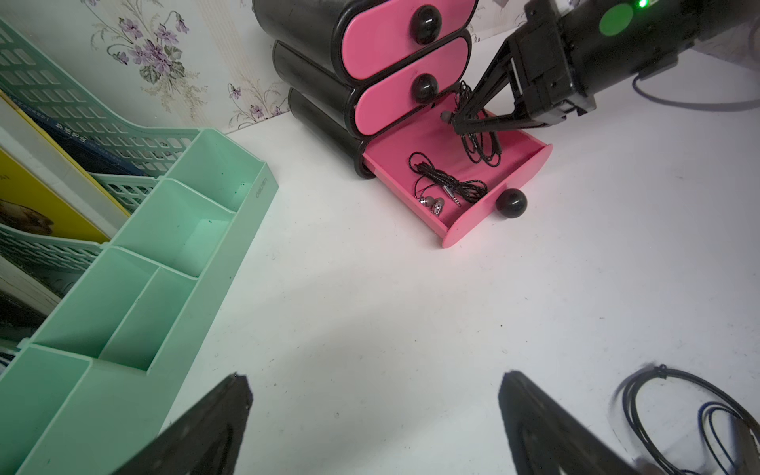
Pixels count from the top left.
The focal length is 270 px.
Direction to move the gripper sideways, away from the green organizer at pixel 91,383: right.
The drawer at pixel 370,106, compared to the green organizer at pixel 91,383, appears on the right side in the image.
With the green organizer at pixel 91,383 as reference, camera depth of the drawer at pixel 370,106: farther.
